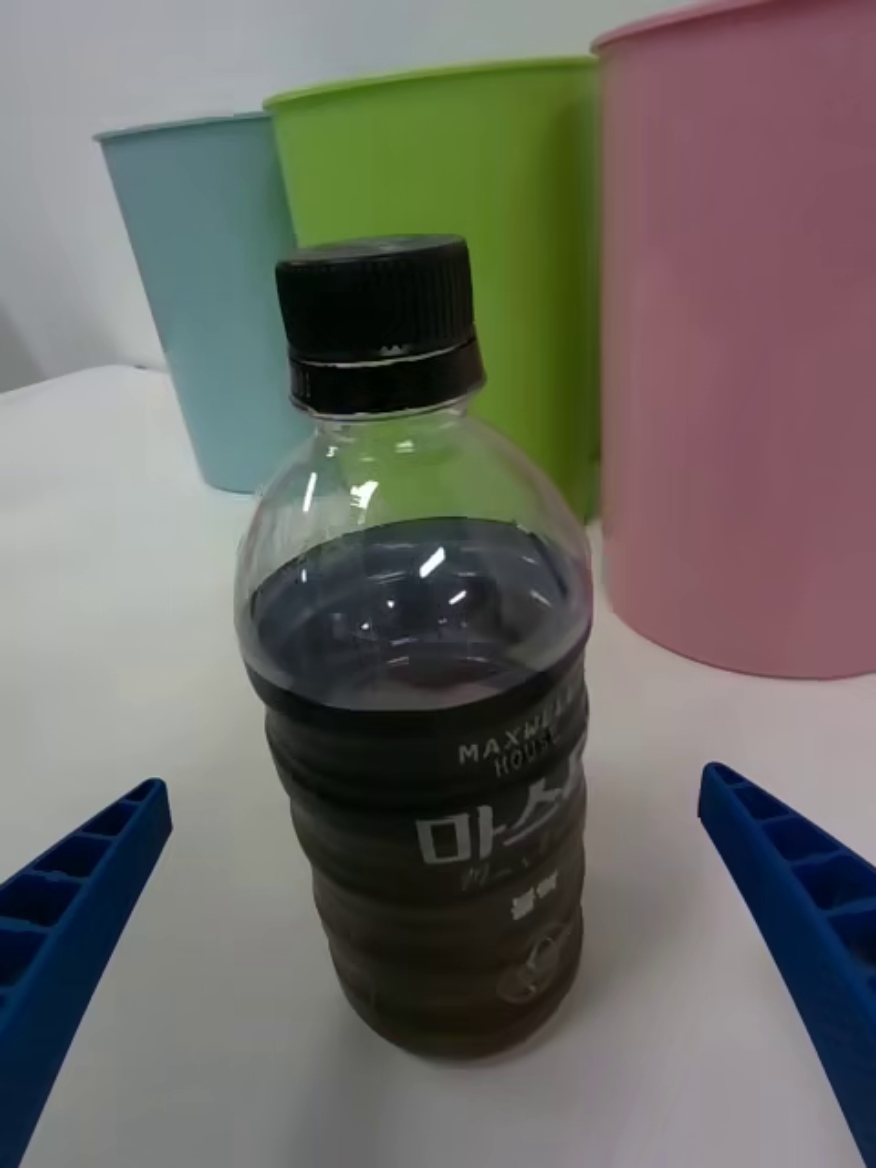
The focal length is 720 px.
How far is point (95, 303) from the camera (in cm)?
84.2
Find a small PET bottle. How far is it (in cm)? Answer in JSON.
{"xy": [424, 694], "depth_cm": 11.4}
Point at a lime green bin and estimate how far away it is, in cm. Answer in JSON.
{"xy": [521, 238], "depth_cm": 31.0}
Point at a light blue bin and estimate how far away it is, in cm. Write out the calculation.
Pixel: (205, 294)
Endpoints: (182, 123), (259, 486)
Size in the image = √((259 − 182)² + (486 − 123)²) = 371 px
Physical size ≈ 21.6 cm
Distance from the camera = focal length × physical size / size in the image = 720 × 21.6 / 371 = 41.9 cm
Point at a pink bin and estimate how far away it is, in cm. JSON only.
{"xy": [749, 347], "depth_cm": 23.3}
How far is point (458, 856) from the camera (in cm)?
13.3
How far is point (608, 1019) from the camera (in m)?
0.185
